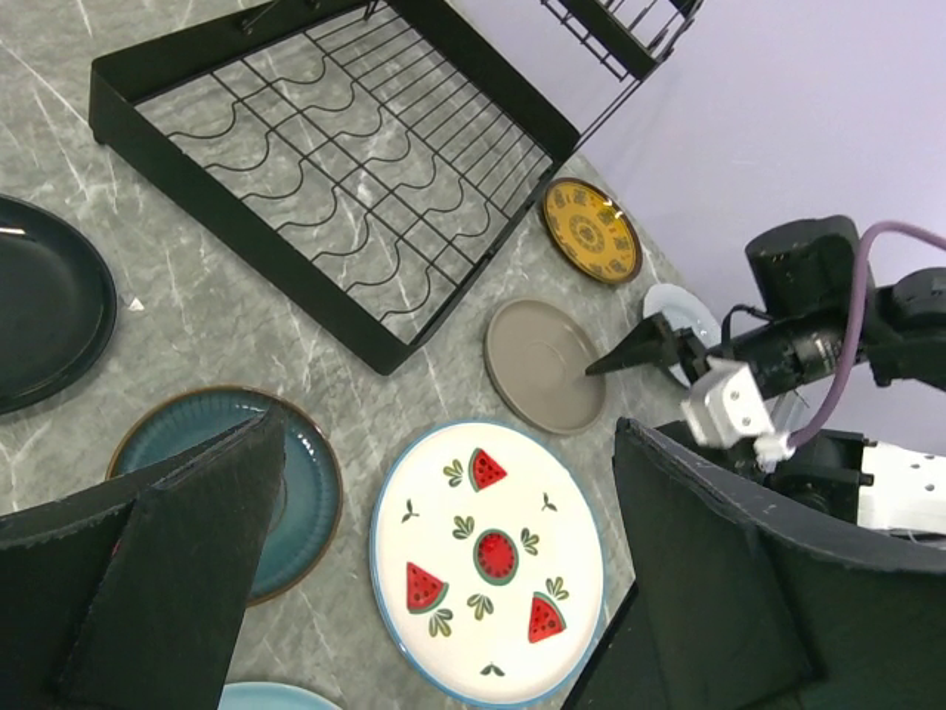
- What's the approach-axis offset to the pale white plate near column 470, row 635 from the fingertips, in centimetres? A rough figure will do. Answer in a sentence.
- For the fingertips to be even with the pale white plate near column 470, row 635, the arm must advance 3 cm.
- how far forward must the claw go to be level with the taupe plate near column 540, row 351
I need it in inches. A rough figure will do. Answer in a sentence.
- The gripper's remaining advance to be level with the taupe plate near column 540, row 351 is 12 in.
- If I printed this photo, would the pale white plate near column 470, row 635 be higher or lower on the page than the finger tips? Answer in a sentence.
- In the photo, the pale white plate near column 470, row 635 appears lower than the finger tips.
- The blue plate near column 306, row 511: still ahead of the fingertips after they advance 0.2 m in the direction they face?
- No
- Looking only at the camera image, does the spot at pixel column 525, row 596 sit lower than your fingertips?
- Yes.
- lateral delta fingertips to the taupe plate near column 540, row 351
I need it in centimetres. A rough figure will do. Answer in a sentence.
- The lateral move that lines the hand up with the taupe plate near column 540, row 351 is 7 cm to the right.
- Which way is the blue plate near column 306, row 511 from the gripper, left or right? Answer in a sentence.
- Relative to the gripper, the blue plate near column 306, row 511 is on the left.
